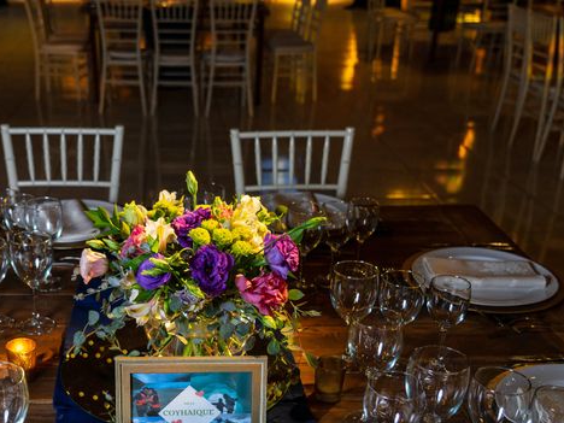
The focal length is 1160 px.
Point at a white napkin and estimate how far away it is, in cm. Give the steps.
Location: (488, 272)
Opposite edges: (422, 264), (545, 281)
Size in pixels = √((545 − 422)² + (281 − 264)²) = 124 px
Actual size ≈ 22.4 cm
Distance = focal length × actual size ÷ size in pixels = 1160 × 22.4 ÷ 124 = 209.5 cm
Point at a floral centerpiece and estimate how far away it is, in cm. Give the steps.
Location: (194, 276)
Opposite edges: (81, 274), (291, 276)
Size in pixels = √((291 − 81)² + (276 − 274)²) = 210 px
Actual size ≈ 28.7 cm
Distance = focal length × actual size ÷ size in pixels = 1160 × 28.7 ÷ 210 = 158.5 cm
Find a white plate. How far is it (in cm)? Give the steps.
Location: (493, 294)
Opposite edges: (418, 256), (554, 294)
Size in pixels = √((554 − 418)² + (294 − 256)²) = 141 px
Actual size ≈ 25.0 cm
Distance = focal length × actual size ÷ size in pixels = 1160 × 25.0 ÷ 141 = 205.7 cm
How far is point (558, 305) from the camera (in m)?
2.034
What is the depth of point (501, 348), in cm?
189.5
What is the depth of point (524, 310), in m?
2.002
